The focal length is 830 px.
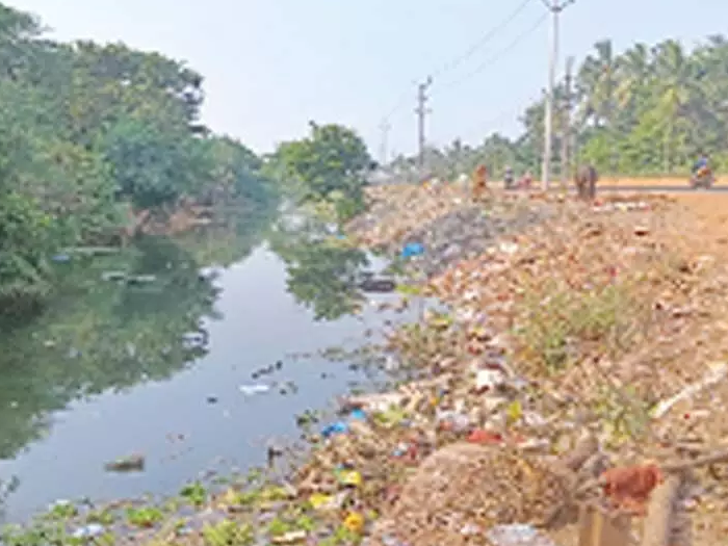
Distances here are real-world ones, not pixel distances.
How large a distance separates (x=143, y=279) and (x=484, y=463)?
14.4 metres

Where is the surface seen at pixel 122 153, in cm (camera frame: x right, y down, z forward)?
(-799, -396, 2724)

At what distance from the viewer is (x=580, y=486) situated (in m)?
4.06

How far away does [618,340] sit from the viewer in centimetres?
732

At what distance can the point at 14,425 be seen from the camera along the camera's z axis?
7303 mm

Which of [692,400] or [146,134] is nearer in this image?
[692,400]

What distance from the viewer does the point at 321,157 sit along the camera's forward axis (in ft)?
109

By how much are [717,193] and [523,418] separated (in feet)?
37.9

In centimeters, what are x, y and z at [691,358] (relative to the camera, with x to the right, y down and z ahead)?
(254, 66, 646)

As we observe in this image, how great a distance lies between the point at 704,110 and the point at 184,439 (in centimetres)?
3591

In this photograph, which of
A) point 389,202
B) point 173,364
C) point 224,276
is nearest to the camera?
point 173,364

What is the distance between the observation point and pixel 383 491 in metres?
4.98

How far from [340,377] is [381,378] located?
1.56ft

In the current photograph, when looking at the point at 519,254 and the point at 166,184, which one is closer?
the point at 519,254

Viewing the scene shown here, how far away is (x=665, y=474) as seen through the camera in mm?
4017

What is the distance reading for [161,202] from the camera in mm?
30786

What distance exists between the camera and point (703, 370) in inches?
238

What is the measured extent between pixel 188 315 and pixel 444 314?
4.43 meters

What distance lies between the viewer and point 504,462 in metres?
4.06

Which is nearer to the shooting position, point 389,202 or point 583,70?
point 389,202

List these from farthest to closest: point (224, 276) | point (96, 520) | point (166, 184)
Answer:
point (166, 184) → point (224, 276) → point (96, 520)

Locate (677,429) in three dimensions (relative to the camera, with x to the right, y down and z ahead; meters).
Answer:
(1.87, 0.93, 4.97)

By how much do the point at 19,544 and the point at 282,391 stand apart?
3833 mm
